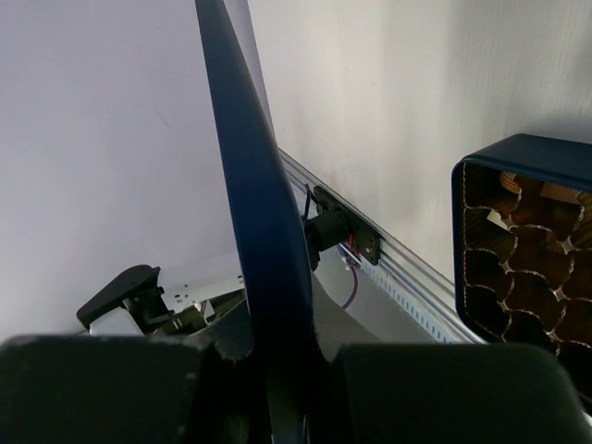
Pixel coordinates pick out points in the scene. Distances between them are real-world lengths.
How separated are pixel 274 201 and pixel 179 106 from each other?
0.74 m

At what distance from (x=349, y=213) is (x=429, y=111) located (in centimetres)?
28.2

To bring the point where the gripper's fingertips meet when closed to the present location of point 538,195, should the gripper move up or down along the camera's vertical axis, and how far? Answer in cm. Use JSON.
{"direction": "up", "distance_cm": 3.7}

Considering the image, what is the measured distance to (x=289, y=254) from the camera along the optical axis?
0.08 m

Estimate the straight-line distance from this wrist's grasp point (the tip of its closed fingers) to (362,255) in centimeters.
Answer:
50.8

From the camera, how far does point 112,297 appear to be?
52.7cm

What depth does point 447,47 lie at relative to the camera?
0.32 m

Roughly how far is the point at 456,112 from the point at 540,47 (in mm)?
94

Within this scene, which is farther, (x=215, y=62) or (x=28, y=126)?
(x=28, y=126)

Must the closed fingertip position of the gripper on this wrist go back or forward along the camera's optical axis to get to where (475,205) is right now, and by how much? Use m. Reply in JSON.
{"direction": "forward", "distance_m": 0.157}

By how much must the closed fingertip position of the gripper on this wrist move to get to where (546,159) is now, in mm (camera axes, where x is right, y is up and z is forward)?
(170, 60, 91)

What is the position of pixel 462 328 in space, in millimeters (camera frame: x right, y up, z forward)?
(35, -23, 77)

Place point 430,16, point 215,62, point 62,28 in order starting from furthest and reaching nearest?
point 62,28
point 430,16
point 215,62

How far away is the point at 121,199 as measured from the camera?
77.5 cm

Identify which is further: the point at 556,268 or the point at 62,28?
the point at 62,28

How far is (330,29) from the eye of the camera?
46.9 centimetres

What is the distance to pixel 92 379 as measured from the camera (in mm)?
42

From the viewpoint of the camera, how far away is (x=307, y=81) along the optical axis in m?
0.59

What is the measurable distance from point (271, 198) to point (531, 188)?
0.867 ft

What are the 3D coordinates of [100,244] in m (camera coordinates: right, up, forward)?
(-0.439, -0.052, 0.802)

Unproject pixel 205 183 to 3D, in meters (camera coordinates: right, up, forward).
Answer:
(-0.214, 0.089, 0.847)

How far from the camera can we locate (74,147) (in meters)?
0.69

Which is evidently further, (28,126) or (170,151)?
(170,151)

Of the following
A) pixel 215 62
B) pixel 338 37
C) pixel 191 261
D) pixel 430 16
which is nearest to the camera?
pixel 215 62

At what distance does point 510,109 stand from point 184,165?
66.3 cm

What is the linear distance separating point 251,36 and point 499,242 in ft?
2.05

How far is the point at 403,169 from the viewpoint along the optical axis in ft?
1.49
